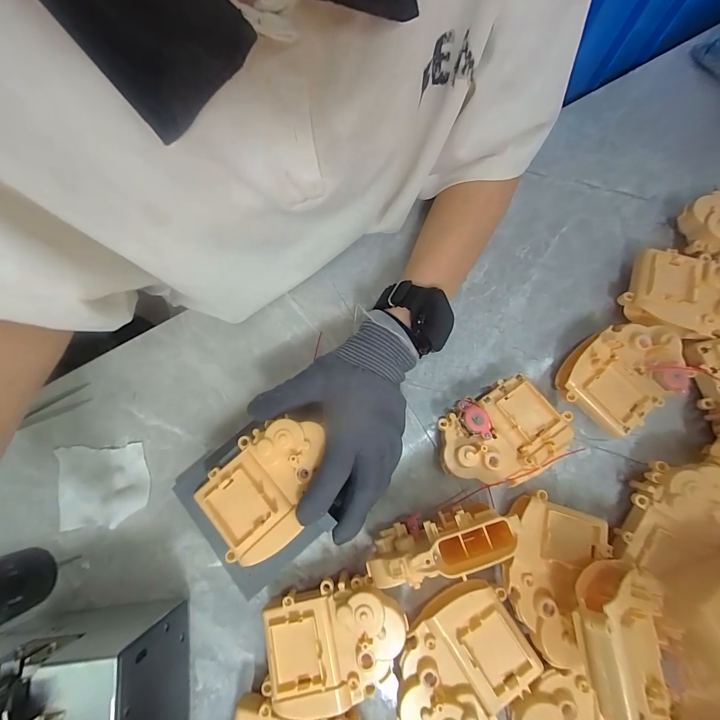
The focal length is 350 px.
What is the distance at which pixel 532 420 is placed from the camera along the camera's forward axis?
0.276m

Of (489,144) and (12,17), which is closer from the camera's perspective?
(12,17)

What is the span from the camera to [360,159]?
0.800 ft

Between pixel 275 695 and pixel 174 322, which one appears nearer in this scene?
pixel 275 695

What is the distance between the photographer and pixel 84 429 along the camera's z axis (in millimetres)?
315

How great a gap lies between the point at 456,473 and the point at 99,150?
0.954ft

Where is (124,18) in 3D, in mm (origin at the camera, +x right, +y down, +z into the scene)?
(-86, -124, 126)

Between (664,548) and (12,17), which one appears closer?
(12,17)

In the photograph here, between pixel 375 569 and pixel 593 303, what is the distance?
303 mm

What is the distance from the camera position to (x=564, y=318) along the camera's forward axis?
329 millimetres

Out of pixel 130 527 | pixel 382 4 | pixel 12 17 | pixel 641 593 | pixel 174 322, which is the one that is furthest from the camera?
pixel 174 322

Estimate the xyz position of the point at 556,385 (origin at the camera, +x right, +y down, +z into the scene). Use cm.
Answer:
(16.8, 2.2, 29.8)

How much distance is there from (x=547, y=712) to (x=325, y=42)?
41.4 cm

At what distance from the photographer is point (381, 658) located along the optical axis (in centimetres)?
23.6

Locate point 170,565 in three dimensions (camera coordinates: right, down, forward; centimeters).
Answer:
(-15.3, 16.6, 28.1)

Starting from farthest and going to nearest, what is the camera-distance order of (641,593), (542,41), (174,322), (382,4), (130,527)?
(174,322), (130,527), (542,41), (641,593), (382,4)

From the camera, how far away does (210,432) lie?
308 mm

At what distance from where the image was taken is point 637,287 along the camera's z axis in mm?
305

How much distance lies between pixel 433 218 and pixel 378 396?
0.567ft

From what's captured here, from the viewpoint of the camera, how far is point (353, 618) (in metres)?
0.237

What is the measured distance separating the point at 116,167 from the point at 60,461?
26.5 cm

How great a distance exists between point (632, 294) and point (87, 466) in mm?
493

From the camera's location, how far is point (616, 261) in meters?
0.341
